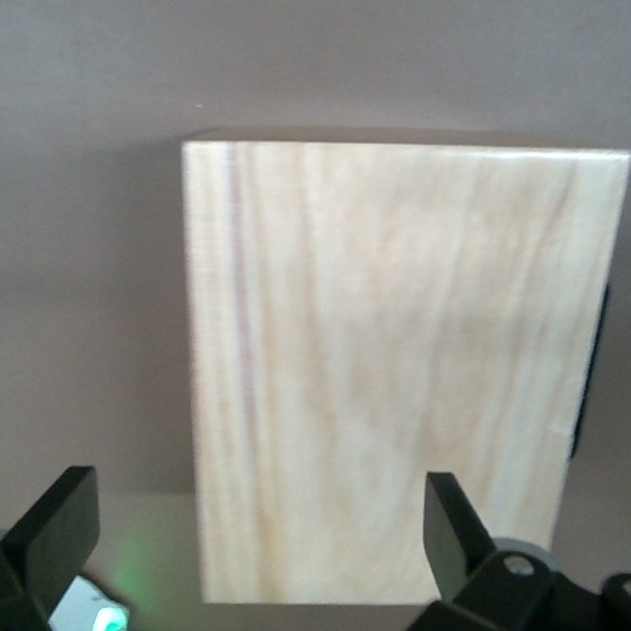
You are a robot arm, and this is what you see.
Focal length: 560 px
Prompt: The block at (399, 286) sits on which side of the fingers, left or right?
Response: right

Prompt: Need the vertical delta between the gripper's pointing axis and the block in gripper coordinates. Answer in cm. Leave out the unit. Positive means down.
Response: -5.1

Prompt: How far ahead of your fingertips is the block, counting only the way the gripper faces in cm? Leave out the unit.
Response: 18.2

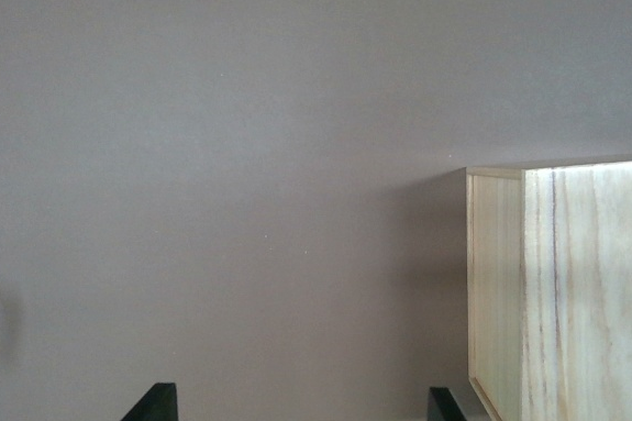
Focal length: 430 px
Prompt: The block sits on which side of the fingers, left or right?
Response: right

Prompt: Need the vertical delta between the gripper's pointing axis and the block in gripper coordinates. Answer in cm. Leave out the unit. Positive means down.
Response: -4.8

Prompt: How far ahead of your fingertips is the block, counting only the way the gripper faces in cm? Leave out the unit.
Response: 27.8

